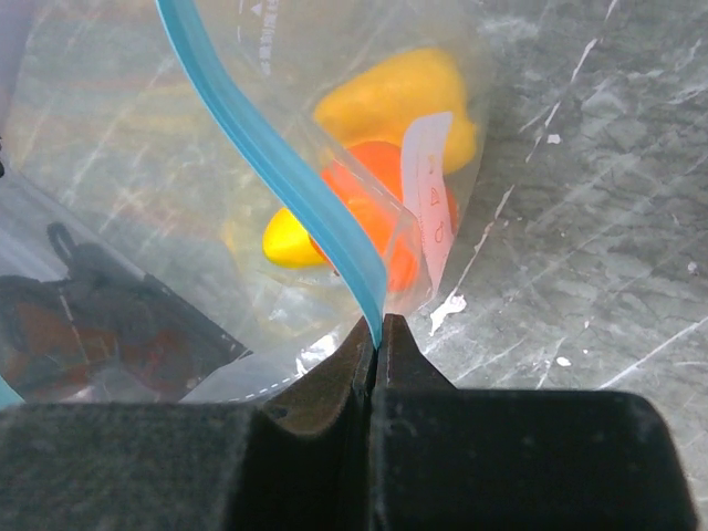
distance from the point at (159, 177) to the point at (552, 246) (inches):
13.4
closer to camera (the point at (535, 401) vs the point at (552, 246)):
point at (535, 401)
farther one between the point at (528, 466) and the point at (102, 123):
point at (102, 123)
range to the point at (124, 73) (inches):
18.0
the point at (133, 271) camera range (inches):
18.5
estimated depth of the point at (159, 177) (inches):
17.6
